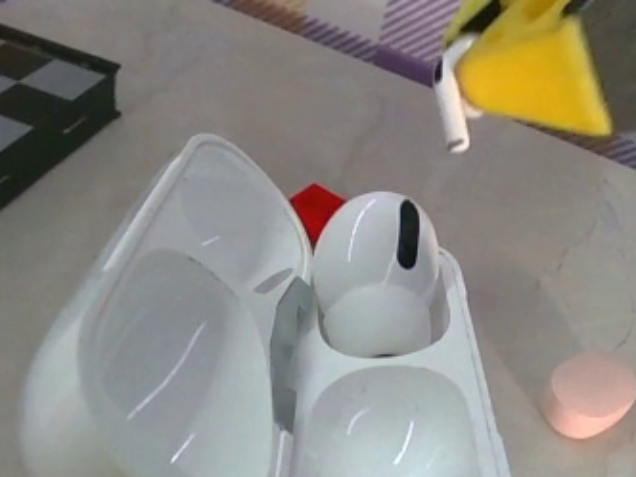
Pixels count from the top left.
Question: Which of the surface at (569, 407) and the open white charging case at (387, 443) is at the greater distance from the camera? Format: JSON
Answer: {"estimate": "surface at (569, 407)"}

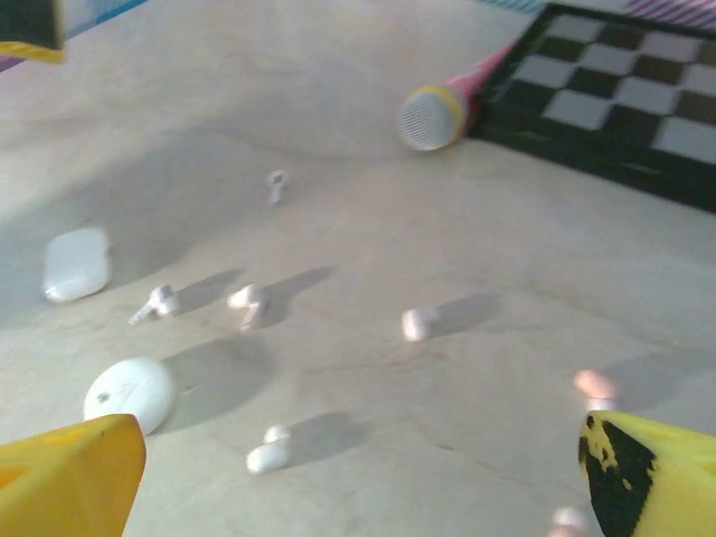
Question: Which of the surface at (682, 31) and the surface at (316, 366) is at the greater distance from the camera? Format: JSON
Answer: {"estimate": "surface at (682, 31)"}

